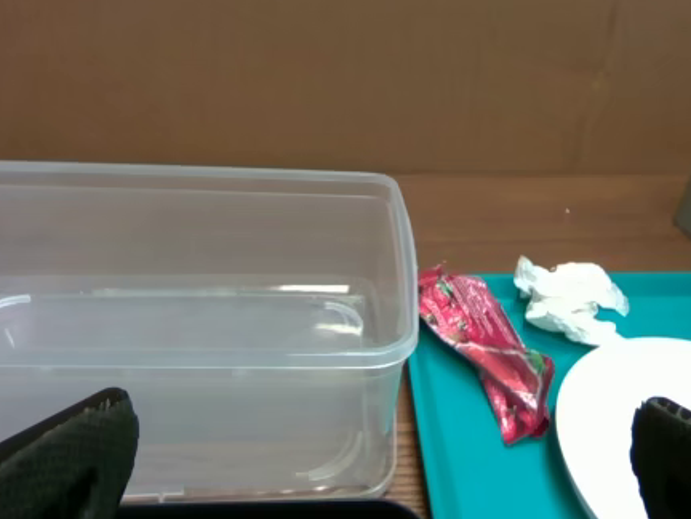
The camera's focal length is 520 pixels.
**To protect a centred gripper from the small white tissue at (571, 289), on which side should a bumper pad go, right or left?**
right

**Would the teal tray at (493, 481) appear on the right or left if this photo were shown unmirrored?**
right

